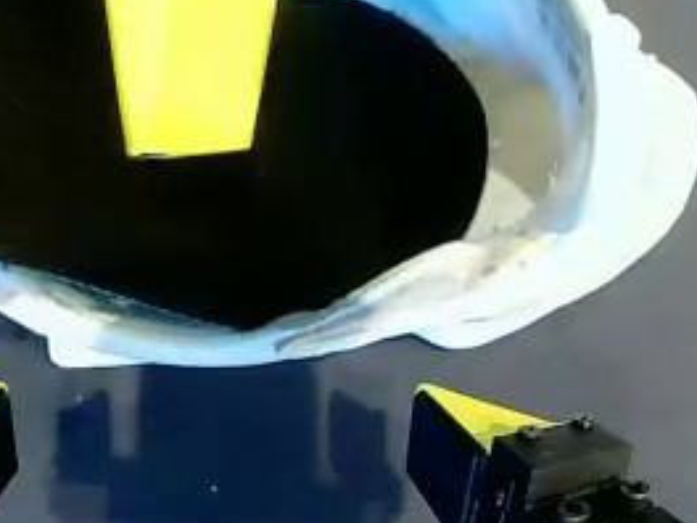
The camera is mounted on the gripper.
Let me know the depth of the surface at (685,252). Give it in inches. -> Around 10.1 inches.
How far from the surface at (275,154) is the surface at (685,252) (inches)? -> My estimate is 9.7 inches.
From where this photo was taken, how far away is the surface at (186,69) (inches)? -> Its depth is about 3.0 inches.
